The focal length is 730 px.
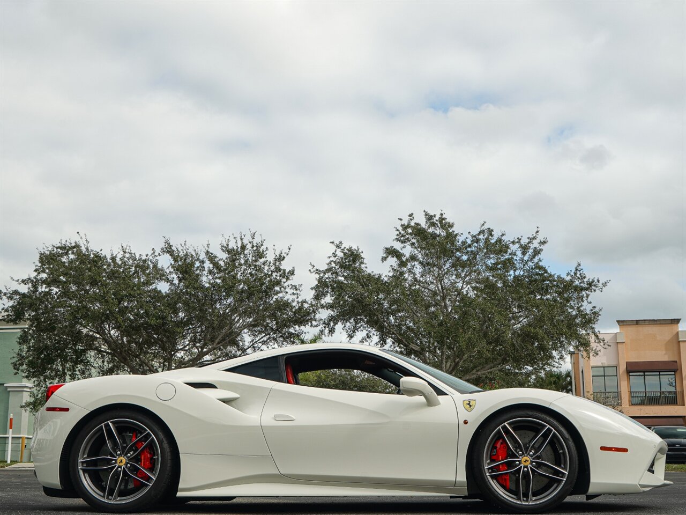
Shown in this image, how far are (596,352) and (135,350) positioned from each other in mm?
18586

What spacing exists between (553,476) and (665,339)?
51487 mm

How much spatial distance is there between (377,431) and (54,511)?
239cm

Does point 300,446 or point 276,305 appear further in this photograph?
point 276,305

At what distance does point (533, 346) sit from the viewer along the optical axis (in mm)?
27250

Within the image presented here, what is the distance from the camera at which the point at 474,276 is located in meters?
28.8

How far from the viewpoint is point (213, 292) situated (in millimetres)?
27938

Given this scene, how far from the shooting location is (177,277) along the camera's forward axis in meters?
28.5

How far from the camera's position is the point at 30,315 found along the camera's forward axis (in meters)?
27.7

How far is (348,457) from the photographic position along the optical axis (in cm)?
509

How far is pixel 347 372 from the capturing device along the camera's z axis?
255 inches

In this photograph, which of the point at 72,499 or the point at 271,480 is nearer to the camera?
the point at 271,480

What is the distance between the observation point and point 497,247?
29.0m

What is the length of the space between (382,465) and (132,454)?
182 centimetres

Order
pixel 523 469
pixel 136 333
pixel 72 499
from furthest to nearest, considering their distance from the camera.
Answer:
pixel 136 333 → pixel 72 499 → pixel 523 469

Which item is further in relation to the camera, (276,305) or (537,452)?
(276,305)

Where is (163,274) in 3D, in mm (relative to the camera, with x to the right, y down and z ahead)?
(-7033, 681, 28500)

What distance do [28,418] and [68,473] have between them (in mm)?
34123

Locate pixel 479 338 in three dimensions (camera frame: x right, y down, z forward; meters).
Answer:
(4.92, 2.91, 26.27)

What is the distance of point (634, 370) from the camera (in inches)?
2030

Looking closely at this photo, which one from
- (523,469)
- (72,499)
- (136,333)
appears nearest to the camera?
(523,469)

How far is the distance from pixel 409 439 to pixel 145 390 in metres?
1.97

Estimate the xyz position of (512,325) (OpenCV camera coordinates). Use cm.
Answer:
(641, 258, 2755)
